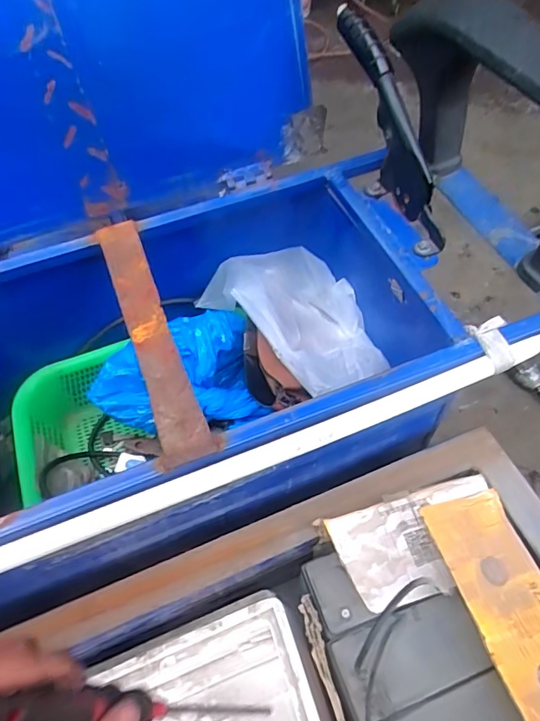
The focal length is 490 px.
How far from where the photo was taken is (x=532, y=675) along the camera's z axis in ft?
1.34

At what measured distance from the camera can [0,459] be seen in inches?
31.78

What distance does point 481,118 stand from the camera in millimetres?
1698

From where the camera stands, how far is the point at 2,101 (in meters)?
0.50

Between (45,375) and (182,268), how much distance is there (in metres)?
0.27

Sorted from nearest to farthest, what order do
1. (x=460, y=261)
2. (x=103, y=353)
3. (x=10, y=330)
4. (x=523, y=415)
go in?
(x=10, y=330), (x=103, y=353), (x=523, y=415), (x=460, y=261)

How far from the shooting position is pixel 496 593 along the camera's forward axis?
17.61 inches

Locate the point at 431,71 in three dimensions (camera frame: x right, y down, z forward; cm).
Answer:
(17.5, -31.2, 52.5)

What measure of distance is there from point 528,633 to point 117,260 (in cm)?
55.7

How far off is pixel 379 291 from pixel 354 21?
1.220ft

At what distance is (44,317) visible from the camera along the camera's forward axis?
26.63 inches

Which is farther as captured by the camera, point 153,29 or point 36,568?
point 153,29

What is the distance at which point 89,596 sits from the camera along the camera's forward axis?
499 mm

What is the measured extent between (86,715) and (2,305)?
0.49m

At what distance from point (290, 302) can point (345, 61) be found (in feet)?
5.16

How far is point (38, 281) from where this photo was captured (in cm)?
62.3

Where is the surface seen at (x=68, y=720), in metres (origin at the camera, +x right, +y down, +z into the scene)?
(-0.121, 0.217, 0.292)

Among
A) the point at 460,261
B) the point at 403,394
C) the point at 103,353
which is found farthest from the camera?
the point at 460,261

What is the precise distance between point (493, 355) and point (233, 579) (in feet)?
1.16

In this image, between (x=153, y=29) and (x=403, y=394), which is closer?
(x=403, y=394)

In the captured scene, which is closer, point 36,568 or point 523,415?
point 36,568

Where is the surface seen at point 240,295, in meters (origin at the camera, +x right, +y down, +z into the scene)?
(-0.040, -0.088, 0.664)

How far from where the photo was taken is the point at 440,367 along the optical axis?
0.47 m
